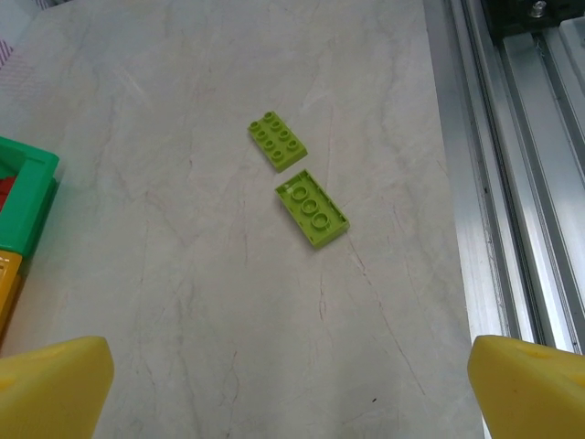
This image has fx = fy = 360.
The point at column 271, row 50 appears at a camera distance of 41.1 cm.
The aluminium rail near column 512, row 183 has a depth from the camera of 25.4 cm.
The point at column 271, row 50 lies at a distance from the aluminium rail near column 512, row 183 of about 29.1 cm.
The depth offset of the point at column 118, row 333 relative to the point at column 438, row 372 is 8.3 cm.
Taking the point at column 152, row 300 as the reference, the point at column 81, row 209 is farther away by 8.4 cm.
